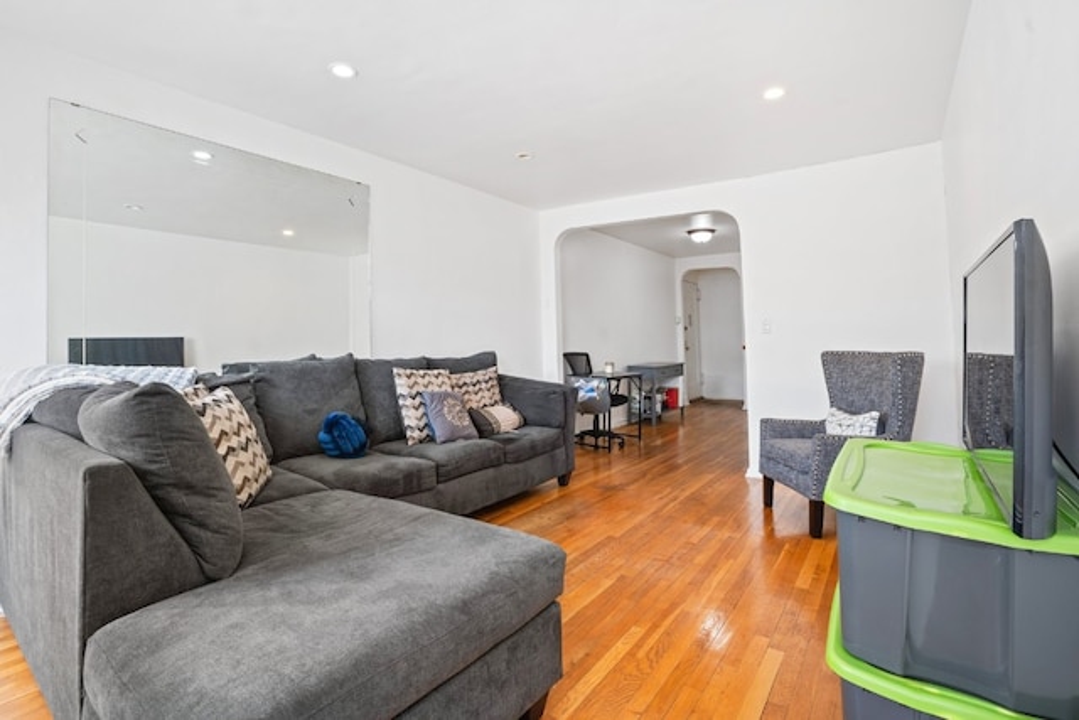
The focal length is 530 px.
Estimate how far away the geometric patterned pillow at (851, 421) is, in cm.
286.3
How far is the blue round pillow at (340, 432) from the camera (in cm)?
274.4
